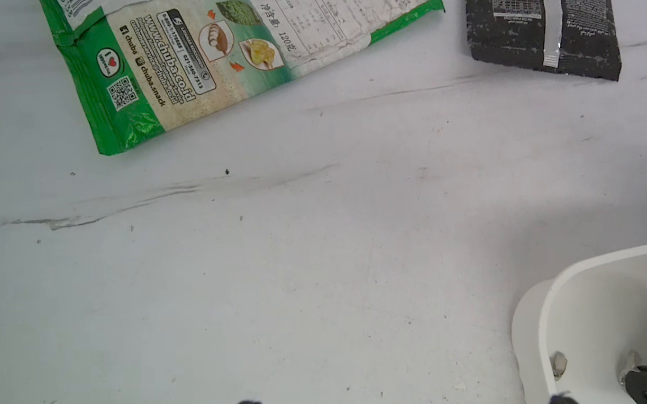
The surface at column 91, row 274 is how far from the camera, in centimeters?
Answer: 26.7
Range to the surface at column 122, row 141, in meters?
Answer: 0.277
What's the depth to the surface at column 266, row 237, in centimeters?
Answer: 27.0
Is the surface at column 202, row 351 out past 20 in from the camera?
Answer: No.
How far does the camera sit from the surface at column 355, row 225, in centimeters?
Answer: 27.2
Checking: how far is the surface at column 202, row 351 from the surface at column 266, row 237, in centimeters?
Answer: 8.1
